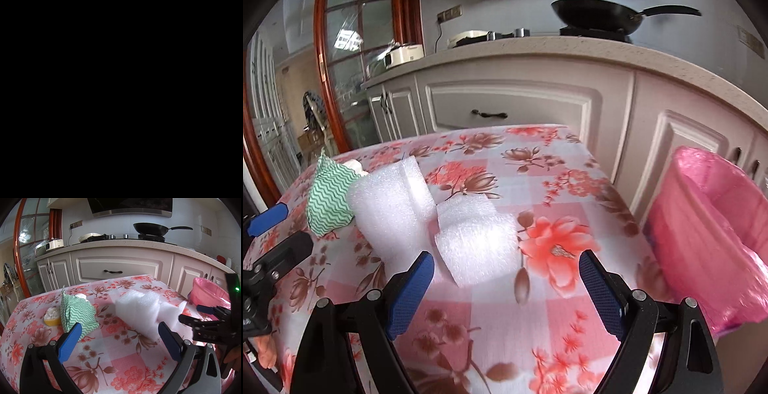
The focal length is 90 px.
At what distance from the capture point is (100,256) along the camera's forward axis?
56.5 cm

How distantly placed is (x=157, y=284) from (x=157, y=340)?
30.1 centimetres

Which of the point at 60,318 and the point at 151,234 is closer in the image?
the point at 60,318

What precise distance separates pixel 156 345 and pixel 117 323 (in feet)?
0.348

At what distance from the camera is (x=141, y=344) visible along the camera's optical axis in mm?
172

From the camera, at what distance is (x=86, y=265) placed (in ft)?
2.076

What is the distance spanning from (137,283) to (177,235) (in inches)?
35.34

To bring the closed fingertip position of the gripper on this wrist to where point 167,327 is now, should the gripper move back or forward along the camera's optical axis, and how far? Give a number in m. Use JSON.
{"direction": "back", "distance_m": 0.038}

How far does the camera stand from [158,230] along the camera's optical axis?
1.698 feet

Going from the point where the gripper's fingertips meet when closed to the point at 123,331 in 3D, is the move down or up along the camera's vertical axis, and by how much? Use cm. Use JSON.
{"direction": "down", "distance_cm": 4.3}

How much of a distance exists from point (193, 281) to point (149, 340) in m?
0.339

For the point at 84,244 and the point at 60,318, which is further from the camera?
the point at 84,244

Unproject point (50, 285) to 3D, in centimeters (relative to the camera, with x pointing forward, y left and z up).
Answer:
(92.7, 88.7, 14.0)

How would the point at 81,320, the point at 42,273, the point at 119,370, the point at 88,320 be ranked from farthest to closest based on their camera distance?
the point at 42,273 > the point at 88,320 > the point at 81,320 > the point at 119,370

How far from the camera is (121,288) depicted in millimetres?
373

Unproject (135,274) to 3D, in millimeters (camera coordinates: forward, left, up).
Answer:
(563, -100, 143)

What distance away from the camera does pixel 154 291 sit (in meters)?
0.357

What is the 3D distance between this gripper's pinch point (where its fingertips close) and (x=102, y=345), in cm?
8.4

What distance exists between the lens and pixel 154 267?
0.502 m

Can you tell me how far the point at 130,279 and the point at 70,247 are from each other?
521mm

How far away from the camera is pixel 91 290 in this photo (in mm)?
365

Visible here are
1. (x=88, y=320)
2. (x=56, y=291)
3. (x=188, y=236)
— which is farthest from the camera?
(x=188, y=236)

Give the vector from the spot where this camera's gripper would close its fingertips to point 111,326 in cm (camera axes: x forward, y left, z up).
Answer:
(8.4, 2.1, -3.6)

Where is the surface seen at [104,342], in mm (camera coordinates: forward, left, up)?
(178, 32, -94)

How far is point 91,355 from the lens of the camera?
5.86 inches

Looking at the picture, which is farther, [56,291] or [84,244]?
[84,244]

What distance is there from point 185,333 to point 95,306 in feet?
0.882
